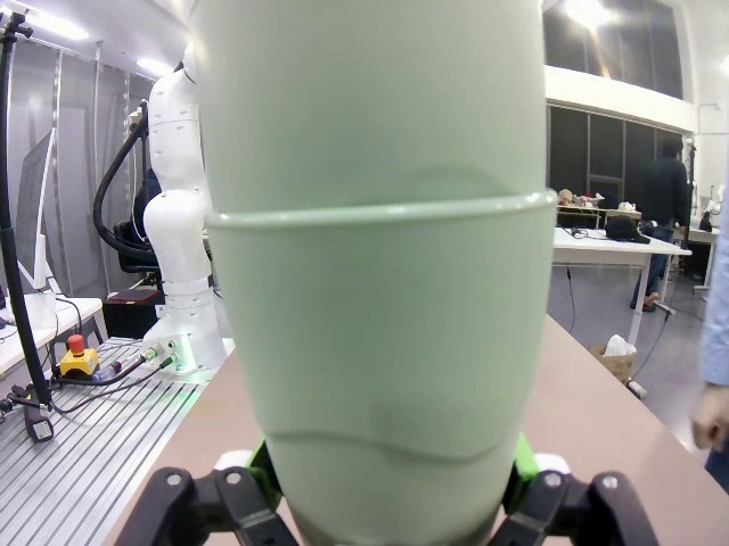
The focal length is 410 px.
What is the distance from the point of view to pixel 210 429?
1.440 ft

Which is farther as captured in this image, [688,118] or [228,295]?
[688,118]

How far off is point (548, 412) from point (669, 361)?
9.008 ft

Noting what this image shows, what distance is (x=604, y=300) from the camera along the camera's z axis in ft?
11.89

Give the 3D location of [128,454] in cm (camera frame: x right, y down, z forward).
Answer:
(-39.3, 28.1, 55.7)

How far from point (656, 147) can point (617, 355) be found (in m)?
5.72

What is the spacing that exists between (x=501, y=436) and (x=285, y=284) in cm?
5.4

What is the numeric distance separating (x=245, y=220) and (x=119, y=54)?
4779 mm

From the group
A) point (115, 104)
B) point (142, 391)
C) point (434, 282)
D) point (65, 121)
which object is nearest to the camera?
point (434, 282)

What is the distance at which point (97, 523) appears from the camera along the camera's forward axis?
40.1 centimetres

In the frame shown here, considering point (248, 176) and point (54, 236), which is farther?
point (54, 236)

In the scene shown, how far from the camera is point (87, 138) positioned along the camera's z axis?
10.064 feet

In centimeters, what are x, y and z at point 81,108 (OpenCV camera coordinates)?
(-264.8, -165.6, 289.9)

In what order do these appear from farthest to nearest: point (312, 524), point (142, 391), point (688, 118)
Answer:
point (688, 118)
point (142, 391)
point (312, 524)

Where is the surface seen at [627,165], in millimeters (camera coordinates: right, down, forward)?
(4483, -2052, 5748)

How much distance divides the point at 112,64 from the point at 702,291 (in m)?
7.37

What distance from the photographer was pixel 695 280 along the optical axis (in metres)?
4.29

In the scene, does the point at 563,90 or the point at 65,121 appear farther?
the point at 563,90

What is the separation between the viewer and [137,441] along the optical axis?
1.941 ft

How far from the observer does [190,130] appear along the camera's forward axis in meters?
0.74

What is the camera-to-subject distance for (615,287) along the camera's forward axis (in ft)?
13.40

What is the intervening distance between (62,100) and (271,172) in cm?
399.8

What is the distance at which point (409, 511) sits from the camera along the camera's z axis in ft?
0.26
